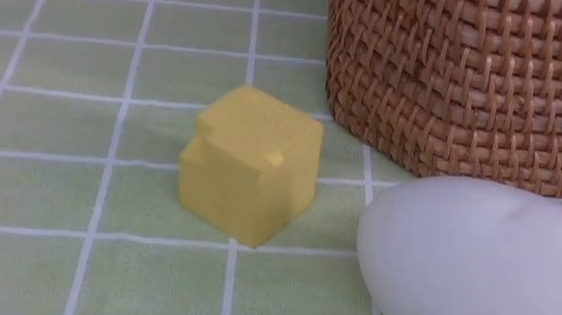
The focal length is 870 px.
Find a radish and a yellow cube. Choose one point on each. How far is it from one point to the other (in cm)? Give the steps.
Radish: at (544, 305), depth ≈ 21.5 cm
Yellow cube: at (251, 153), depth ≈ 26.8 cm
Gap in the image plane ≈ 8.7 cm
Depth gap = 26.8 − 21.5 = 5.3 cm
Distance = √(gap in the image plane² + depth gap²) = √(8.7² + 5.3²) = 10.2 cm
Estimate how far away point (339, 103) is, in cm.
33.8
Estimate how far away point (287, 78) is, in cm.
36.1
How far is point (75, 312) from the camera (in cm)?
26.3
